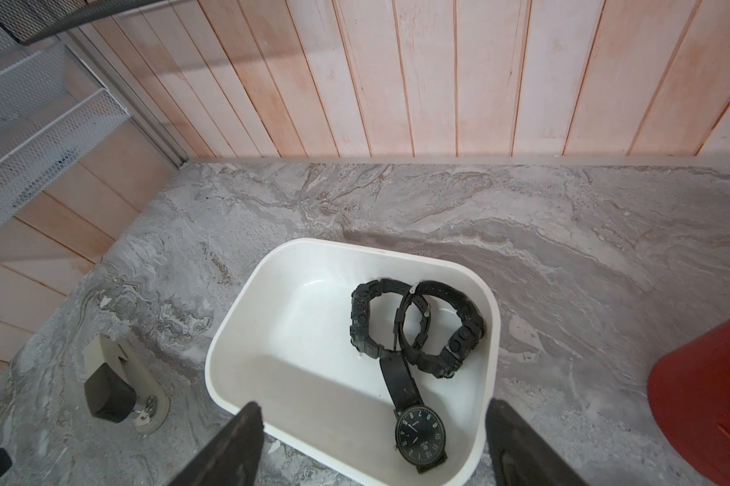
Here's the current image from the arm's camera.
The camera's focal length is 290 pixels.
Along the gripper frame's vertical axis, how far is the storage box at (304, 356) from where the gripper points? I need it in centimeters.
Down by 14.5 cm

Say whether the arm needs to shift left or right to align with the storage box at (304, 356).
Left

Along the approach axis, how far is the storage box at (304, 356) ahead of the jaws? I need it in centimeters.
17.1 cm

